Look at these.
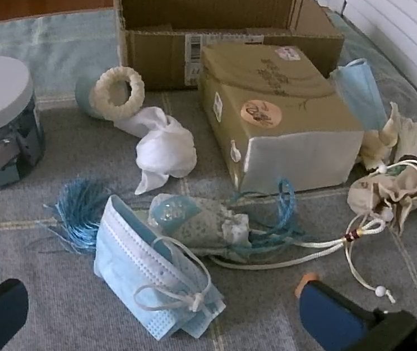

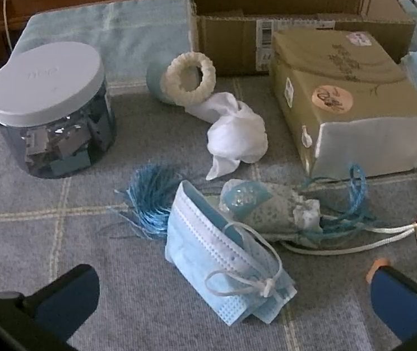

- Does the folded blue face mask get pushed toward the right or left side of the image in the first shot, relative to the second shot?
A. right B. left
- B
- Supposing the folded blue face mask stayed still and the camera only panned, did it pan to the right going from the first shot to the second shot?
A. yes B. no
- B
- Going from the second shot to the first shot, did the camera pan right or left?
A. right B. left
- A
